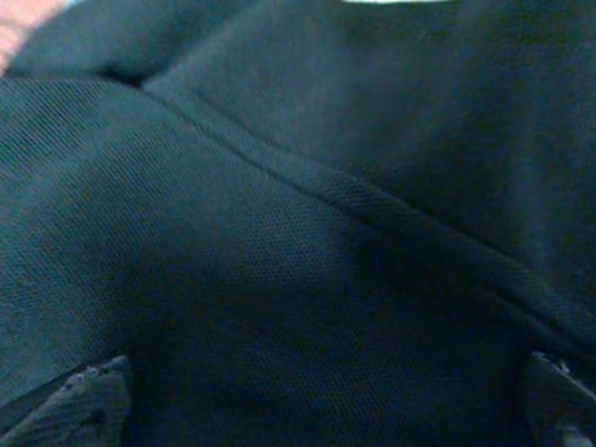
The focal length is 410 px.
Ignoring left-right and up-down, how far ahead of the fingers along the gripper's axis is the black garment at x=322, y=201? The black garment at x=322, y=201: 0.033 m.
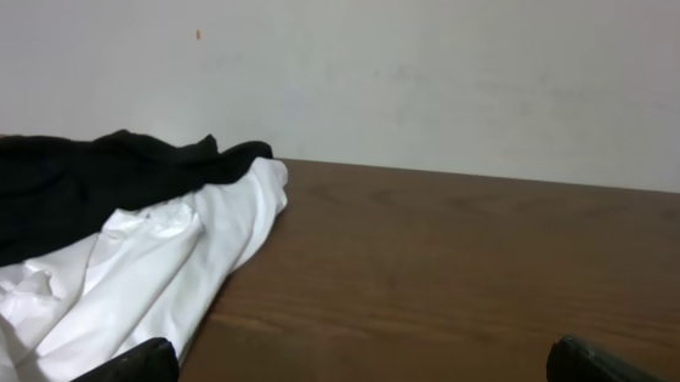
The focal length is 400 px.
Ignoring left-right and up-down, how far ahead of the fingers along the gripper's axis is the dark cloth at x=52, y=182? The dark cloth at x=52, y=182: 0.276 m.
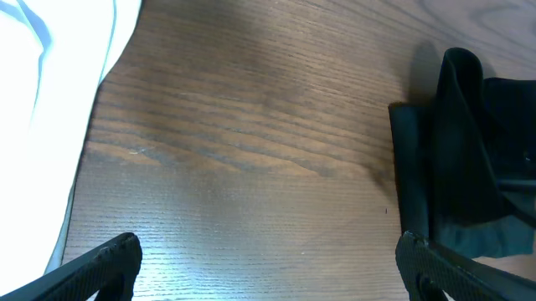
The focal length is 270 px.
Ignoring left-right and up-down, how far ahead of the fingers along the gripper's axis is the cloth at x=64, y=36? The cloth at x=64, y=36: 0.147 m.
